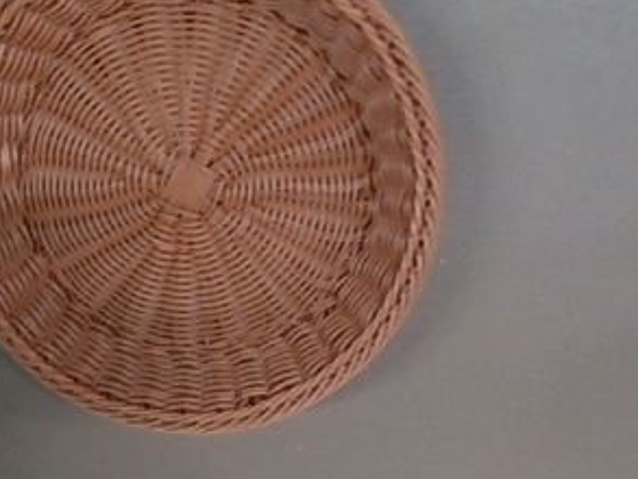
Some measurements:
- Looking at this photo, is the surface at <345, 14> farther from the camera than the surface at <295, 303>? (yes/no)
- No
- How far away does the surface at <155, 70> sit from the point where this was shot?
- Approx. 20.3 inches
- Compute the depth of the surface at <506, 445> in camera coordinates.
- Approx. 22.7 inches
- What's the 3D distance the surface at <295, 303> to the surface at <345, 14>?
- Approx. 6.9 inches
